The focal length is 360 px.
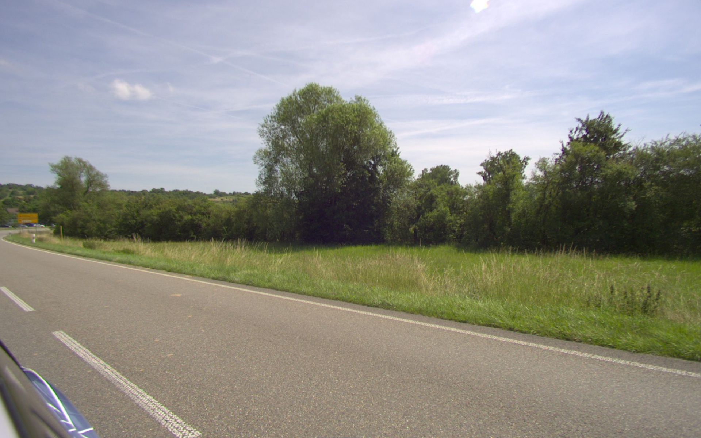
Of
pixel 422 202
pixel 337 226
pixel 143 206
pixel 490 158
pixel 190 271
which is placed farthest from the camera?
pixel 143 206

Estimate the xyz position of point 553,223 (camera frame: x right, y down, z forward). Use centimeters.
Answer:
(1403, 36, 2453)

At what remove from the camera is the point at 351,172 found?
34584 millimetres

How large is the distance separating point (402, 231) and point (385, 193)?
5.52 metres

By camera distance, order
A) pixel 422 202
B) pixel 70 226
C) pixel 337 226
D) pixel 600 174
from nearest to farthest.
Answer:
pixel 600 174 → pixel 422 202 → pixel 337 226 → pixel 70 226

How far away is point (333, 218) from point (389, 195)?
5.61 m

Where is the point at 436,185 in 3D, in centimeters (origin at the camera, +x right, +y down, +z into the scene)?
(796, -271, 3159)

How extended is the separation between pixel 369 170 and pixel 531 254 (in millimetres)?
15035

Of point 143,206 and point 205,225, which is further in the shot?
point 143,206

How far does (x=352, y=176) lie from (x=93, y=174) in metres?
69.2

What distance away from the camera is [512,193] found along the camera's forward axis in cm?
2523

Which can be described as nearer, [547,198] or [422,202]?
[547,198]

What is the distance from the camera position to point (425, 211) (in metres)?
31.0

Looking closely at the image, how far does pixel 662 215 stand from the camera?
20603 mm

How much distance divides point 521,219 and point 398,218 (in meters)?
12.7

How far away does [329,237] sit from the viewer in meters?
34.1

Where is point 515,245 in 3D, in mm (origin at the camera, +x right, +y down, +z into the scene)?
(11736, 1854, 25058)

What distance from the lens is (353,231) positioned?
34.2 m

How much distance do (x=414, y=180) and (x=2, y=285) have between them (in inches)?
1121

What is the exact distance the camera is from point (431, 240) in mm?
30278

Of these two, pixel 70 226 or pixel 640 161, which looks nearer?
pixel 640 161

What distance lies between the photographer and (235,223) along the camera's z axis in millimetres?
46594

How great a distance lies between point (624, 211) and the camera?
21885mm
